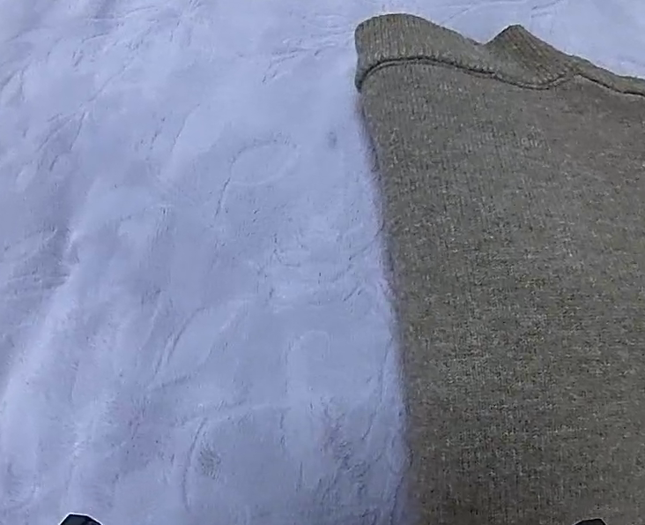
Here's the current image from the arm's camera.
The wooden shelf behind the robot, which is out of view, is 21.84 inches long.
Input: For my depth test, please say which of point (329, 498) and point (566, 517) is the farther object.
Output: point (329, 498)
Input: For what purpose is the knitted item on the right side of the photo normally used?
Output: It is normally worn as clothing to keep the body warm.
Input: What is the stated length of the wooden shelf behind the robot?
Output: 21.84 inches
Input: Point (630, 410) or the lilac blanket at pixel (107, 202): which one is farther away from the camera?
Output: lilac blanket at pixel (107, 202)
Input: Please compute the straight-line distance between the brown knit sweater at pixel (618, 379) and the lilac blanket at pixel (107, 202). [millimetres] Just the number.
Output: 210
Input: Estimate the depth separation of point (279, 360) relative to the brown knit sweater at pixel (618, 379). [millimetres] Just the number.
Output: 46
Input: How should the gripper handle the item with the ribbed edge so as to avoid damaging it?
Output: Grasp it gently, without snagging the fibres.
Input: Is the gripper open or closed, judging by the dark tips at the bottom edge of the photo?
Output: It is open.
